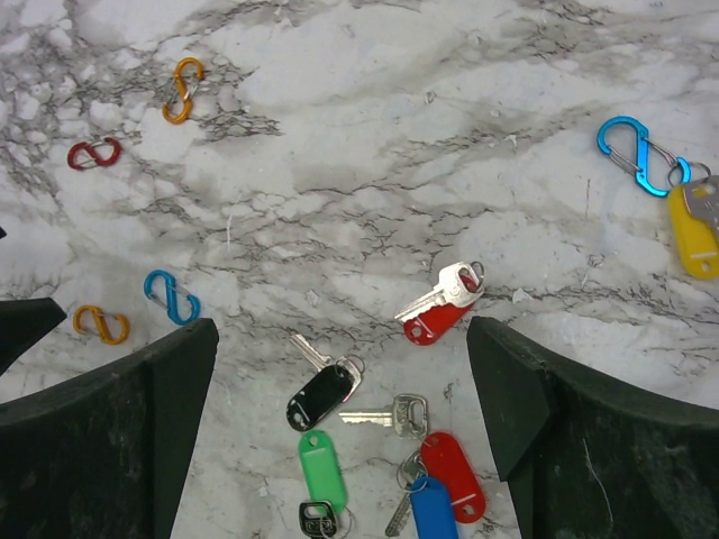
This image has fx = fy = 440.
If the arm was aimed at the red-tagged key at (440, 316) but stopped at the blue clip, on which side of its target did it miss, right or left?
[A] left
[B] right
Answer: [B]
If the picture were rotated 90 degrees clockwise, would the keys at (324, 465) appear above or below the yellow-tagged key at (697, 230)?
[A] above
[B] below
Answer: [A]
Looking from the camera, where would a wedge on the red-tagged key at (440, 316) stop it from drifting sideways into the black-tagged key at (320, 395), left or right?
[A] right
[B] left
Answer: [B]
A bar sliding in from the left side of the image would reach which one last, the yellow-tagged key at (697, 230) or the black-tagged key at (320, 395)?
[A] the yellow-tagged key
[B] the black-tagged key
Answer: [A]
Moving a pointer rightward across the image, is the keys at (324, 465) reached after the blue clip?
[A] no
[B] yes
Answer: [A]
